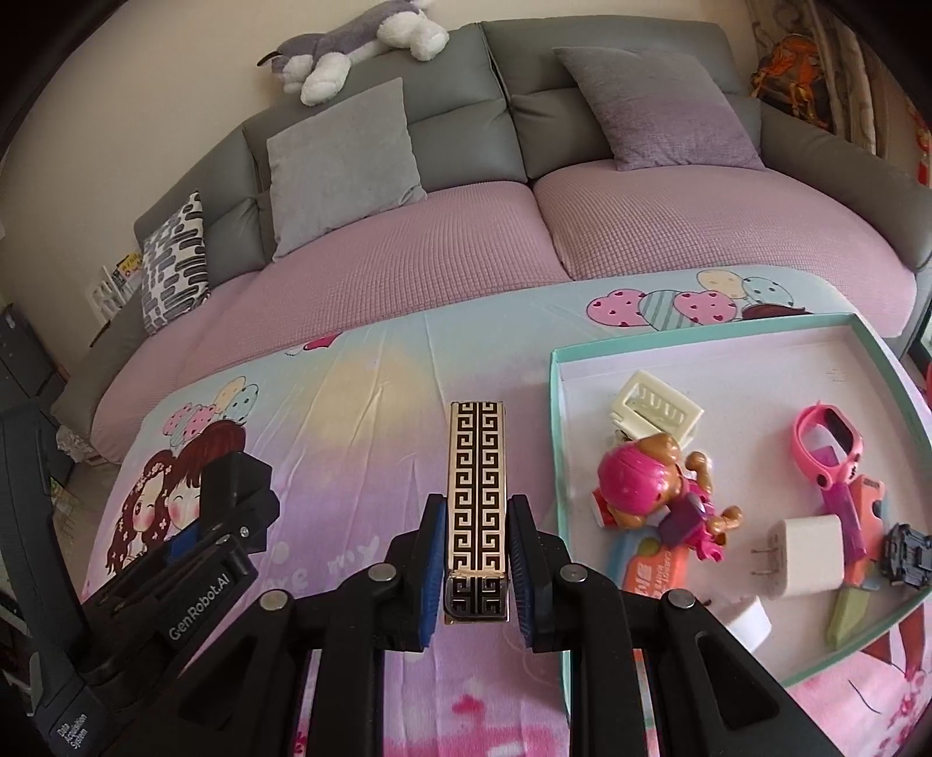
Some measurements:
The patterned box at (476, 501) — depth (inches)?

~4.5 in

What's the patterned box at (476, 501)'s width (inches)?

~0.7 in

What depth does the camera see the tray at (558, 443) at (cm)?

~20.2 cm

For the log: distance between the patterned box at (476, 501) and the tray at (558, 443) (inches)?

~4.0 in

